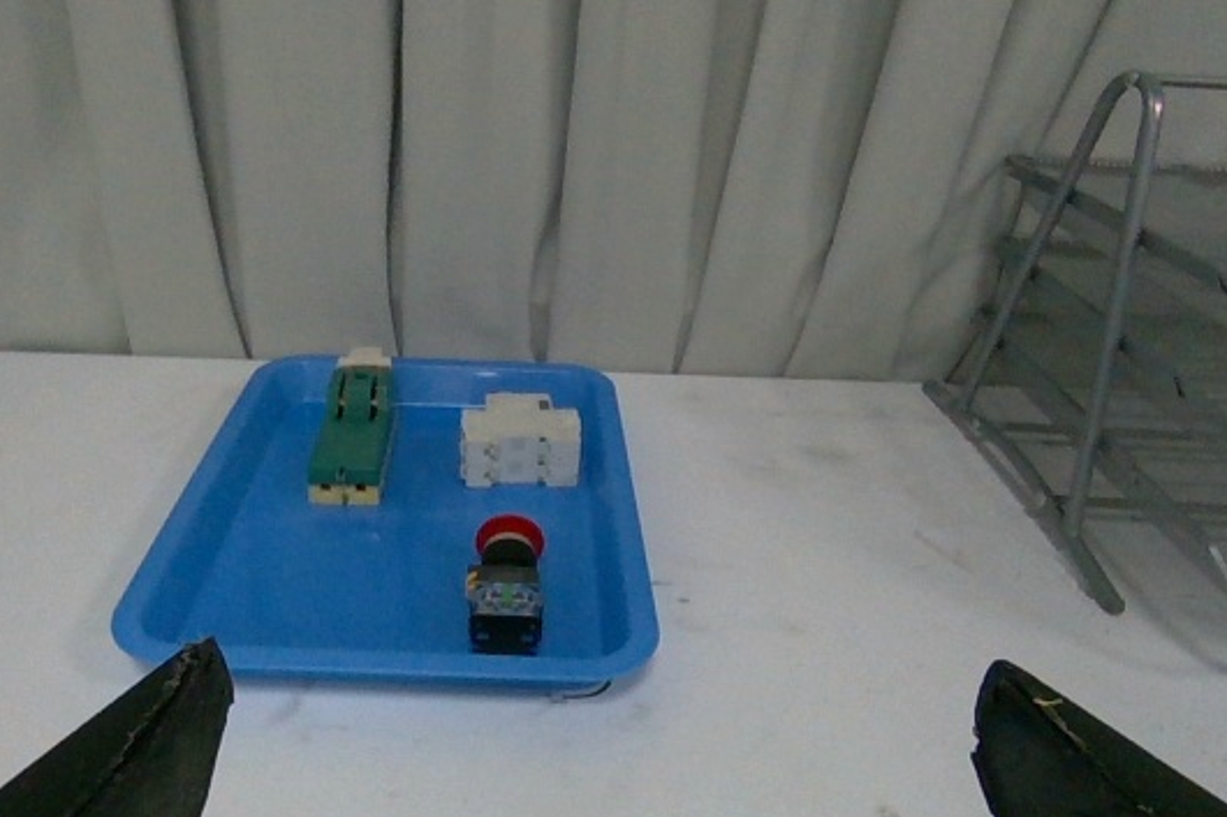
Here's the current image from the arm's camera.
Query: How far should the jaws open to grab the white terminal block at pixel (517, 438)?
[a] 7.4 centimetres
[b] 3.8 centimetres
Result: [a]
Query: How far from the camera would you say the white terminal block at pixel (517, 438) is?
[a] 58.4 centimetres
[b] 29.7 centimetres
Result: [a]
Query: Not the pixel distance, the real one: how far is the blue tray at pixel (311, 593) from the white terminal block at pixel (517, 438)?
[a] 77.8 centimetres
[b] 7.4 centimetres
[c] 35.5 centimetres
[d] 16.2 centimetres
Result: [d]
